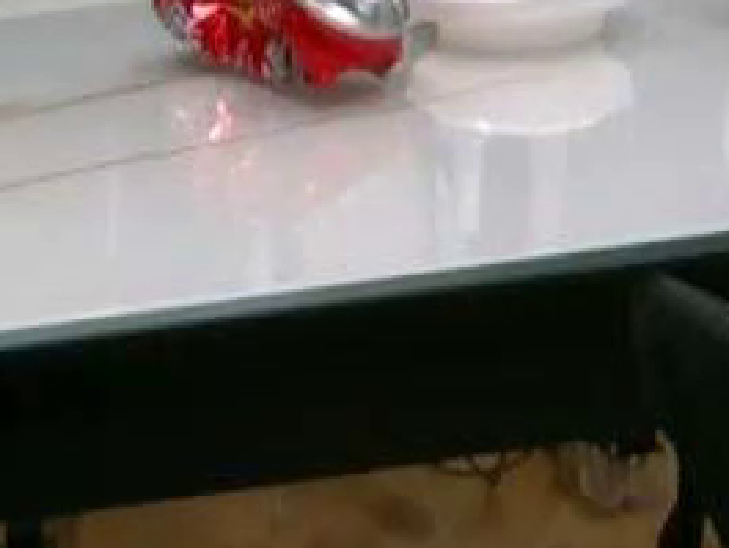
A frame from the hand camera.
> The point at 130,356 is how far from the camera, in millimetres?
201
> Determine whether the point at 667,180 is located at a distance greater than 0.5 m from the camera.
No.
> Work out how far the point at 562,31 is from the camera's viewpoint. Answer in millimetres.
371
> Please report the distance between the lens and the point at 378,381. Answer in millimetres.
221
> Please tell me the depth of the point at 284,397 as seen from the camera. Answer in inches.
8.5
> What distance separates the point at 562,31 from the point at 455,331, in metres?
0.179
